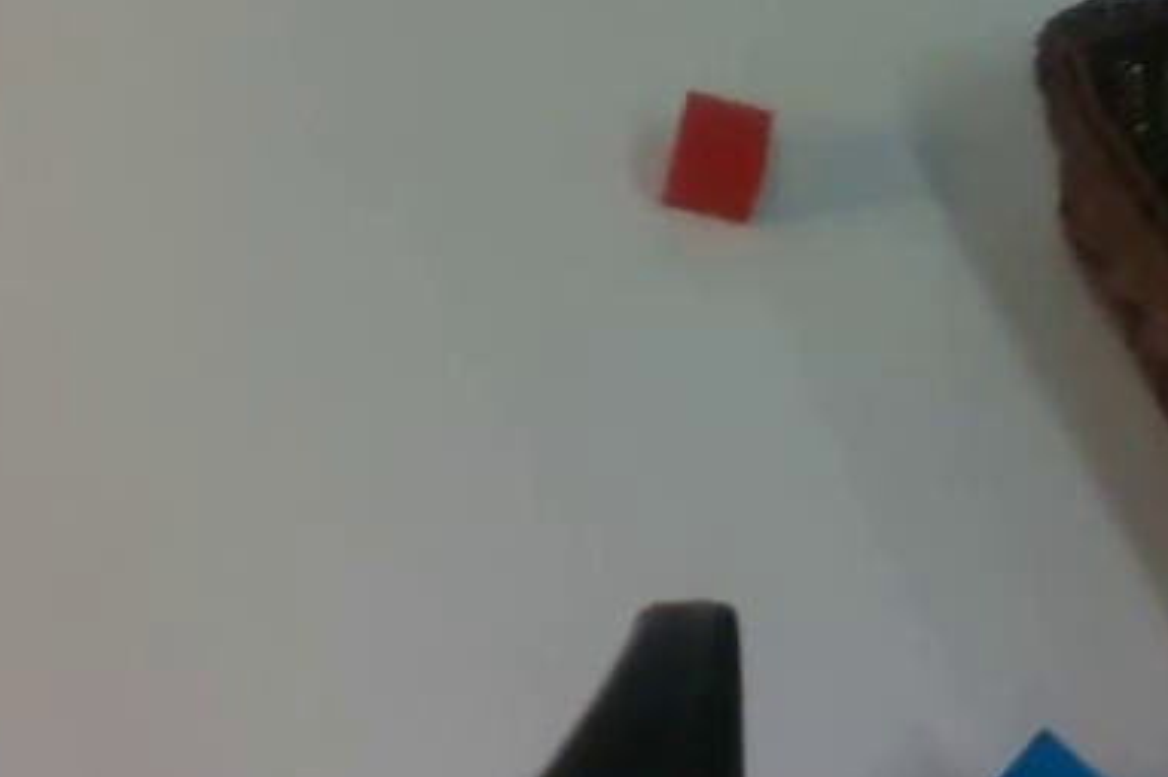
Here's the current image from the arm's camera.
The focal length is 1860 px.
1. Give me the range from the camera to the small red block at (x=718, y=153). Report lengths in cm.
58.3 centimeters
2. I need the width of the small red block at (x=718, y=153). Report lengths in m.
0.029 meters
